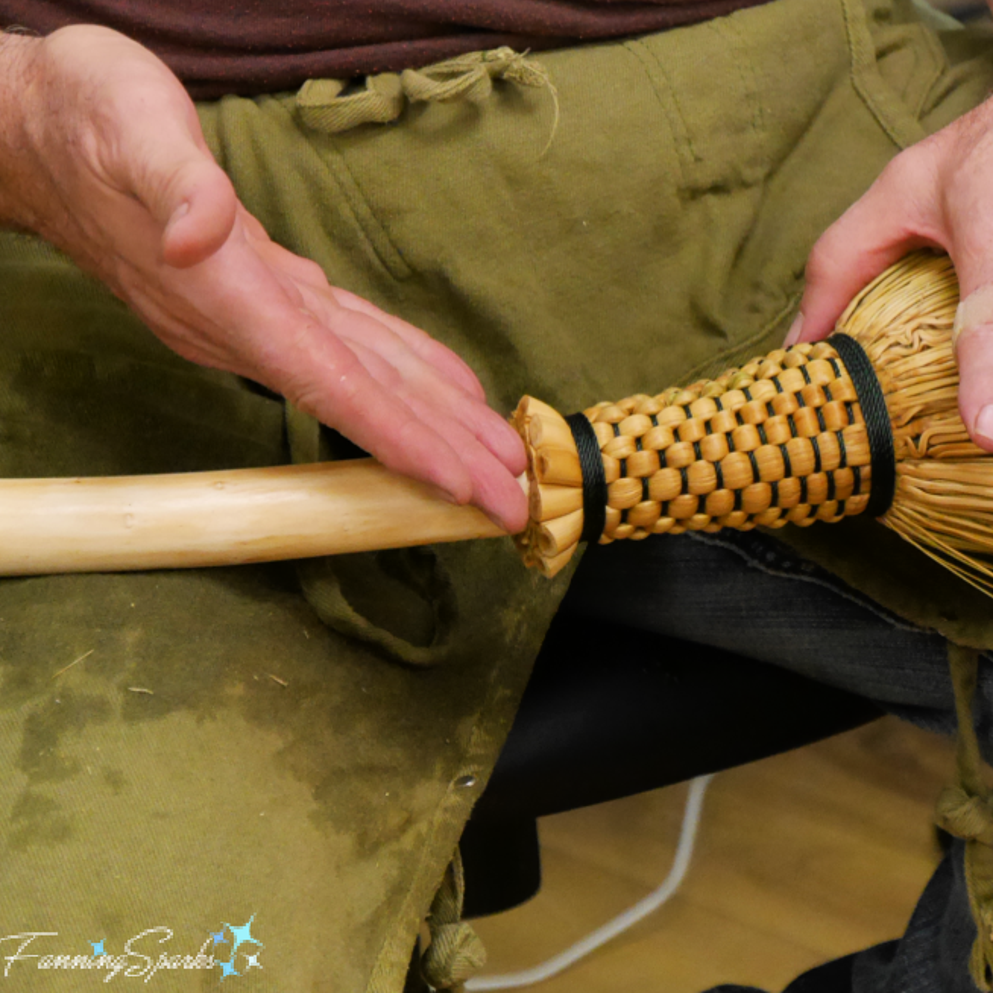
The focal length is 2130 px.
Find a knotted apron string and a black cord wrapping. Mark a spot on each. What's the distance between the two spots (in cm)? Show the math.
Knotted apron string: at (415, 87), depth ≈ 76.8 cm
Black cord wrapping: at (872, 421), depth ≈ 72.8 cm
Gap across the image ≈ 20.2 cm
Depth gap = 76.8 - 72.8 = 4.0 cm
Straight-line distance = √(gap across the image² + depth gap²) = √(20.2² + 4.0²) = 20.6 cm
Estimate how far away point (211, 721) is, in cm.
71.2
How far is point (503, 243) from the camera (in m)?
0.791
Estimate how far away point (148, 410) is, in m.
0.788
